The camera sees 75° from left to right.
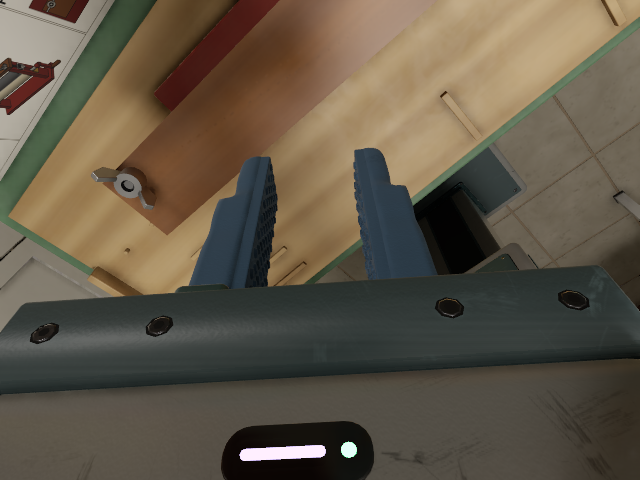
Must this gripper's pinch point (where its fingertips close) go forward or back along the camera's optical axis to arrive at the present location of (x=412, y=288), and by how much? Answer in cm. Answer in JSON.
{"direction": "back", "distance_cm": 8.6}

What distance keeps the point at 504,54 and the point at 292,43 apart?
0.280 metres

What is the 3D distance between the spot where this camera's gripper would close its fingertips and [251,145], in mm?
125

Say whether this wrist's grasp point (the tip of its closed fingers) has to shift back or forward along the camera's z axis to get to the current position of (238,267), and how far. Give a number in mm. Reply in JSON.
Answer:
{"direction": "back", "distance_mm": 57}

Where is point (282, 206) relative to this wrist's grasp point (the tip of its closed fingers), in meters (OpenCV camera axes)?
(-0.044, -0.016, 0.352)

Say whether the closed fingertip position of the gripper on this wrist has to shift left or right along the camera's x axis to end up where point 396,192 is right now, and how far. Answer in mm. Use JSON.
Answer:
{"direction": "right", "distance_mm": 25}

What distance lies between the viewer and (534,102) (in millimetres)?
458

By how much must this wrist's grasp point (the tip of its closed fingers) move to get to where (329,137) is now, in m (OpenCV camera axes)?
(0.013, -0.089, 0.305)

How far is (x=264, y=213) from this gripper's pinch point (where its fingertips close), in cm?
3.8

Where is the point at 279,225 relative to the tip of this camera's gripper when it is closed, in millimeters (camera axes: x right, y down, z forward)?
(-49, 7, 367)

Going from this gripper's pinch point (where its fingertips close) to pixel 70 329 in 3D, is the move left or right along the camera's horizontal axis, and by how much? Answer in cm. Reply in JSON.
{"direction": "left", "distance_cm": 4.2}

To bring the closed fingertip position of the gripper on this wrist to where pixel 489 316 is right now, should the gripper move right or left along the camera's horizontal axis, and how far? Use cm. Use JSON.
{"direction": "right", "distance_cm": 3.0}

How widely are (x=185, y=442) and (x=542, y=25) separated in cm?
48.3

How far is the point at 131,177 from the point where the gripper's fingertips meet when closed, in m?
0.166

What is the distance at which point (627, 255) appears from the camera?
1.609m

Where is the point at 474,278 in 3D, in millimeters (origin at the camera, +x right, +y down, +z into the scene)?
(28, 7, 77)

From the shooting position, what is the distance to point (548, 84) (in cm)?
43.6

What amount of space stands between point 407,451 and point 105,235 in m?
0.563

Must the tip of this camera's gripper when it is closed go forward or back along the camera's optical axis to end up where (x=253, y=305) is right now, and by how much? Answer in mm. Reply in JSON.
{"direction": "back", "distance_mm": 86}

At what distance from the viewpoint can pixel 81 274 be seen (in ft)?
4.931
